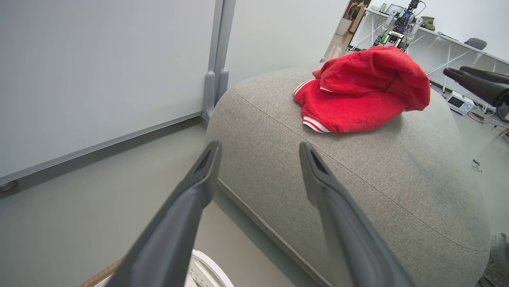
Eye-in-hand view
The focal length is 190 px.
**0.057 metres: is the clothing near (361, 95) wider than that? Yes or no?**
Yes.

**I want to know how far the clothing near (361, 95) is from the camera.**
0.333 metres.

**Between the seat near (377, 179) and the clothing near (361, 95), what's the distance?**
0.141 metres.

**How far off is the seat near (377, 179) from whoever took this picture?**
0.294 metres.

